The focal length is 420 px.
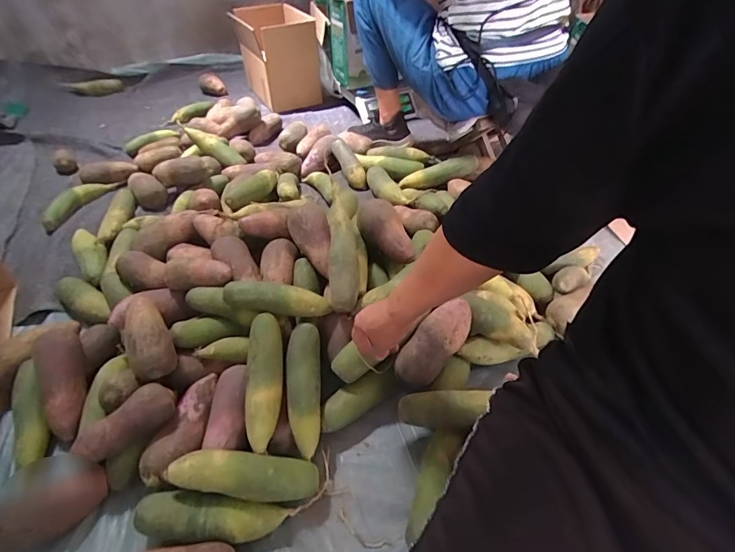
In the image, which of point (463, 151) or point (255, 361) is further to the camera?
point (463, 151)

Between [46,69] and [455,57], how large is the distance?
1831mm

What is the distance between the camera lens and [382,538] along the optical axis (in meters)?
0.580

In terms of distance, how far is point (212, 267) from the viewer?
0.777 metres

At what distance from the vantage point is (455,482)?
316 millimetres

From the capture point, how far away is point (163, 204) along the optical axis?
1.183 m

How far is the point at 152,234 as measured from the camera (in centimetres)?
95.8

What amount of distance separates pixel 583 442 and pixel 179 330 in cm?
64.3

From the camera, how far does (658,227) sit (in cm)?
19.9

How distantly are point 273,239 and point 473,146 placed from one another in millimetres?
729

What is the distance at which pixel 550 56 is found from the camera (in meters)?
1.031

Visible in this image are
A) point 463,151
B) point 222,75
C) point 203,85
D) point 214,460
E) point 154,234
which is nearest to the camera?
point 214,460

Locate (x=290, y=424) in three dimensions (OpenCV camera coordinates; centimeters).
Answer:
(-11.8, 22.7, 63.7)

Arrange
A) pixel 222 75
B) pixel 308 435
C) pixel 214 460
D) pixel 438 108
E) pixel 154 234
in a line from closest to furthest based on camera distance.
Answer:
1. pixel 214 460
2. pixel 308 435
3. pixel 154 234
4. pixel 438 108
5. pixel 222 75

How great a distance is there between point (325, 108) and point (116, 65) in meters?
1.074

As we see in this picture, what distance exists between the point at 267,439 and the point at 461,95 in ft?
2.881

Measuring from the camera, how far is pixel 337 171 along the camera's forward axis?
4.231ft

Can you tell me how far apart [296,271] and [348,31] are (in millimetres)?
999

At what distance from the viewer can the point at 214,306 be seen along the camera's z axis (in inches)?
29.81

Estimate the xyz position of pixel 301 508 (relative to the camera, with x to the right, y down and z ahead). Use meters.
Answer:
(-0.095, 0.333, 0.597)

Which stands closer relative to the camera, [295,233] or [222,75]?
[295,233]

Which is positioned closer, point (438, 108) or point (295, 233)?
point (295, 233)

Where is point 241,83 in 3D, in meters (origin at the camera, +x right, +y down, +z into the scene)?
(-0.626, -0.950, 2.060)
